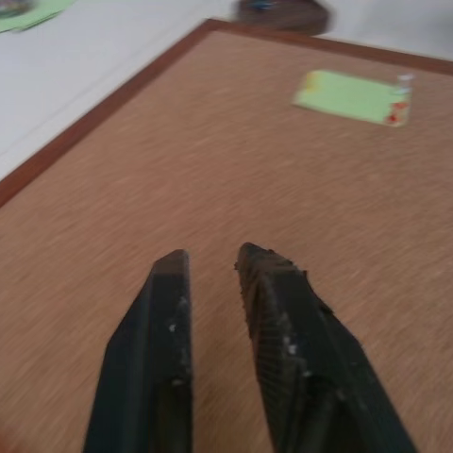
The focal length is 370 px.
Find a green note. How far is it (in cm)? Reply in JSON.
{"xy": [333, 93], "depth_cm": 28.1}
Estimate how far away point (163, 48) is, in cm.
37.2
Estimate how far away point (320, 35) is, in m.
0.370
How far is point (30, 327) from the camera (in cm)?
17.6
